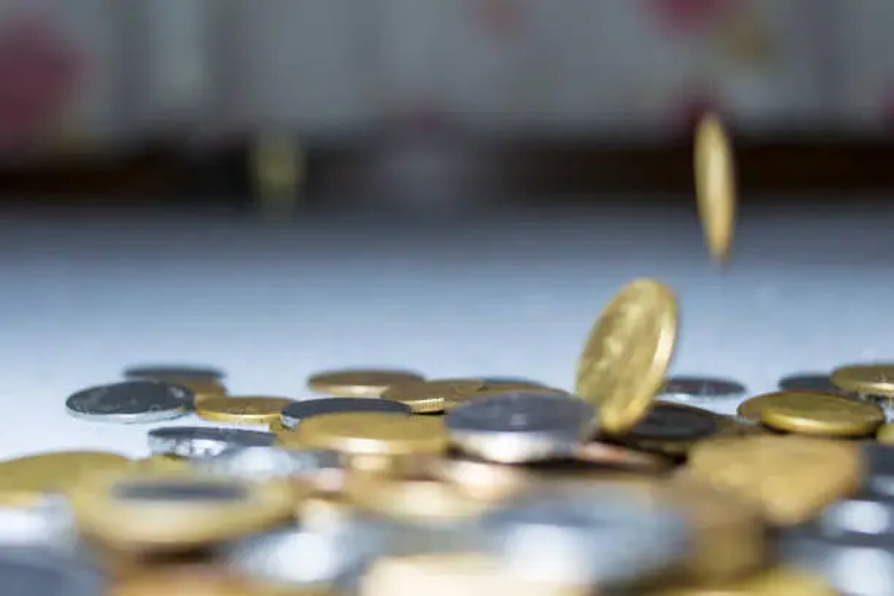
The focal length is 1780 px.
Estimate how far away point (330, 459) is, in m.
0.241
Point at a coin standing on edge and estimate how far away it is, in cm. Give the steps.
Pixel: (628, 354)
Endpoints: (604, 428), (653, 279)
Size in the image = sqrt((653 - 604)^2 + (428 - 279)^2) = 157 px
True size ≈ 2.3 cm
Distance = focal length * true size / size in the image = 1780 * 2.3 / 157 = 26.1 cm
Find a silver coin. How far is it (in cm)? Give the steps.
Pixel: (586, 538)
Endpoints: (484, 535), (691, 539)
Size in the image = sqrt((691 - 484)^2 + (539 - 535)^2) = 207 px
True size ≈ 2.3 cm
Distance = focal length * true size / size in the image = 1780 * 2.3 / 207 = 19.8 cm
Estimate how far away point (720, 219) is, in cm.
30.8
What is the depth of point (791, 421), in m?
0.260
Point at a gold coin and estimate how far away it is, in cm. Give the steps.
Pixel: (176, 509)
Endpoints: (76, 512), (292, 506)
Size in the image = sqrt((292 - 76)^2 + (512 - 506)^2) = 216 px
True size ≈ 2.6 cm
Distance = focal length * true size / size in the image = 1780 * 2.6 / 216 = 21.4 cm
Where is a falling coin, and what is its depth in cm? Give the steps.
Pixel: (715, 186)
Endpoints: (710, 114), (722, 260)
Size in the image = sqrt((722 - 710)^2 + (260 - 114)^2) = 146 px
True size ≈ 2.6 cm
Distance = focal length * true size / size in the image = 1780 * 2.6 / 146 = 31.7 cm
